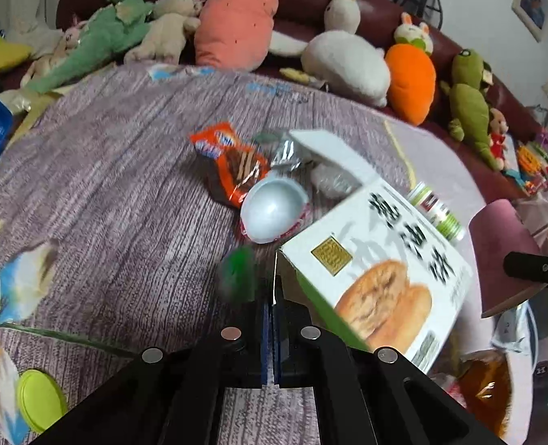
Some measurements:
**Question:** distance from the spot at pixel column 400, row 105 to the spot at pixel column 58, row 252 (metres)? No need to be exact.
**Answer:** 0.99

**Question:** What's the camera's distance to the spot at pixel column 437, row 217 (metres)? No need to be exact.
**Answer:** 0.24

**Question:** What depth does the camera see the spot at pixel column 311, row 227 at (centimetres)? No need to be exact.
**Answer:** 12

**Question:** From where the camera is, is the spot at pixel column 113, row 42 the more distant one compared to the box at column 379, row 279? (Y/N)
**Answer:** Y

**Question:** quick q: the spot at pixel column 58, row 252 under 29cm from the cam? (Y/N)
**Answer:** Y

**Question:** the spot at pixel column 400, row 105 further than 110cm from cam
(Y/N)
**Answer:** N

